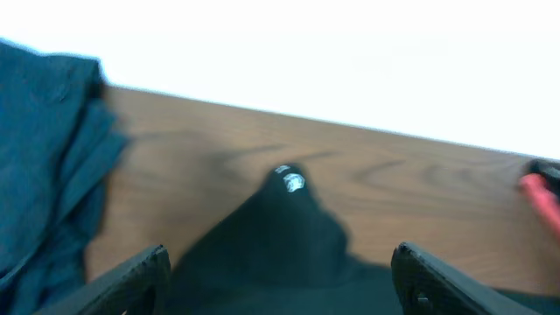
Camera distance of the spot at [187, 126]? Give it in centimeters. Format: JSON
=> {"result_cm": 34.7}
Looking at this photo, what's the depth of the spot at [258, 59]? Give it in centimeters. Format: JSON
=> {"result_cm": 34.5}
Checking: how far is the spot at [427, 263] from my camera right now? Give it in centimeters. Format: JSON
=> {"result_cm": 7.7}
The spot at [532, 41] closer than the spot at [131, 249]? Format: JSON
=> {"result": false}
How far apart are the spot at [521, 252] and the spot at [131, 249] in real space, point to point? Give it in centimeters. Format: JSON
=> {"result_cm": 53.2}
